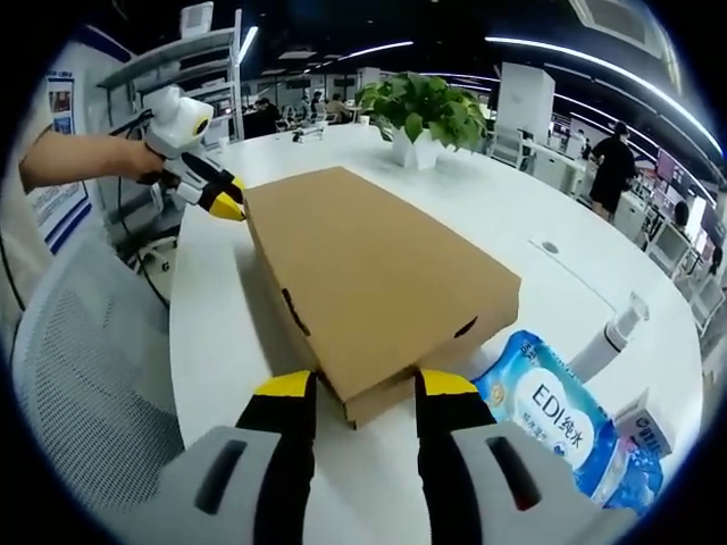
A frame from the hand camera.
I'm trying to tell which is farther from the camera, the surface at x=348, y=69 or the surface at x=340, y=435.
the surface at x=348, y=69
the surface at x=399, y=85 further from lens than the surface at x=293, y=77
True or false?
false
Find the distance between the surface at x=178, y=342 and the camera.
7.9 inches
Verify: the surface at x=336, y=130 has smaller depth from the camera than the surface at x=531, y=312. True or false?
false
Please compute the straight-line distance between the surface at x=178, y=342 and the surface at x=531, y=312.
16.6 inches
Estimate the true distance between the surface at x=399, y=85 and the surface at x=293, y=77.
258.2 inches
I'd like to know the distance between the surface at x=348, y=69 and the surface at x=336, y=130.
221.6 inches
